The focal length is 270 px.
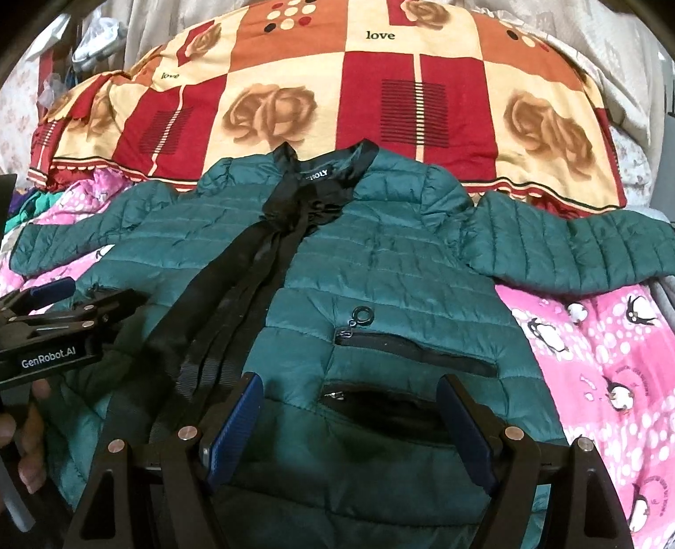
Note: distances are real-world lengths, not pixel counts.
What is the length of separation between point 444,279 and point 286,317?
0.150 metres

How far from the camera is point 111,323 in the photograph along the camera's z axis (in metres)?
0.123

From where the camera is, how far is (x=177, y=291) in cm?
18.4

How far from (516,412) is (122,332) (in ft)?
0.889

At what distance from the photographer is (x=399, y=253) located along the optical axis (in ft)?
0.890

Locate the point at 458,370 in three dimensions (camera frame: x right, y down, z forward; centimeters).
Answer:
(7.5, 5.8, 14.9)

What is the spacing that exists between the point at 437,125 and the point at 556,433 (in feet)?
1.496

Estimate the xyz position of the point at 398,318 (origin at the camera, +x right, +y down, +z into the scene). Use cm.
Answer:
(4.1, 2.9, 18.0)

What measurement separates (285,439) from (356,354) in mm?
65

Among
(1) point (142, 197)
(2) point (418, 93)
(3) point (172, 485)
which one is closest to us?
(3) point (172, 485)

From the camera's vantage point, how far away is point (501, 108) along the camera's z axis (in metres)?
0.360

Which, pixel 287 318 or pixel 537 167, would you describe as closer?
pixel 287 318

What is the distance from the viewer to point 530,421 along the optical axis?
0.387 feet

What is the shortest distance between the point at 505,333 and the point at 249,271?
21.1 cm

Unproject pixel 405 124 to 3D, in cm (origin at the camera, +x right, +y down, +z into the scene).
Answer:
(11.2, -25.9, 40.5)

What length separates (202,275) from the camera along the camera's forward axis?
7.69 inches

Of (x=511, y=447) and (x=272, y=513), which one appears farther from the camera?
(x=272, y=513)

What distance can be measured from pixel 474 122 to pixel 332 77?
0.877ft

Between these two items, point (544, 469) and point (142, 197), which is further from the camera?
point (142, 197)

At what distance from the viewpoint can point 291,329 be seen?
6.47 inches

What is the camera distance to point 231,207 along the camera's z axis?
0.348m

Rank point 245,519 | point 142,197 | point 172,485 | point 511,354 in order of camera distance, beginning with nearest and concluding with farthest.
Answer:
point 172,485
point 245,519
point 511,354
point 142,197

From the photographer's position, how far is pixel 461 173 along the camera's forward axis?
0.397 metres
